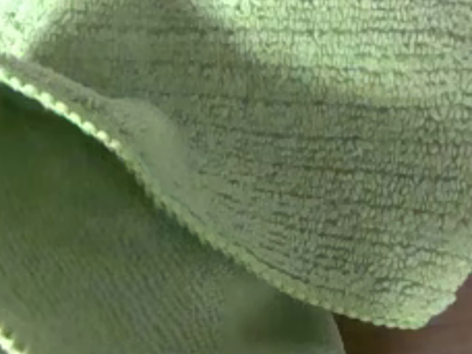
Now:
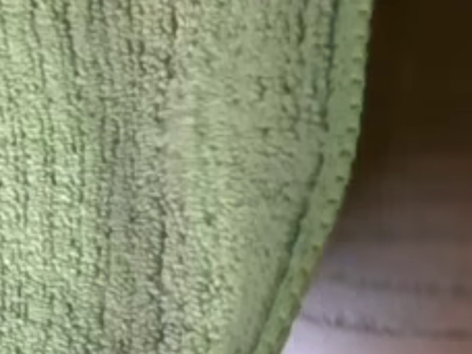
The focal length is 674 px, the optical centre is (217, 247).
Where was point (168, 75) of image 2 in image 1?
out of view
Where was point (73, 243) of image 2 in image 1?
out of view
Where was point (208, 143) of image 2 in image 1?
out of view
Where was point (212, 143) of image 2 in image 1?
out of view
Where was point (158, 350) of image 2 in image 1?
out of view
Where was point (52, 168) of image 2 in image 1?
out of view
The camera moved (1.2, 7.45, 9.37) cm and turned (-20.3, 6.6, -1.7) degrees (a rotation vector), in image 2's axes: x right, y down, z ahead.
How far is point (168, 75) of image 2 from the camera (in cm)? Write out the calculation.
Match in image 1: out of view, so can't triangulate
Estimated depth ≈ 12.1 cm
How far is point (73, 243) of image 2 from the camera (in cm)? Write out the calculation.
Match in image 1: out of view, so can't triangulate
Estimated depth ≈ 13.8 cm
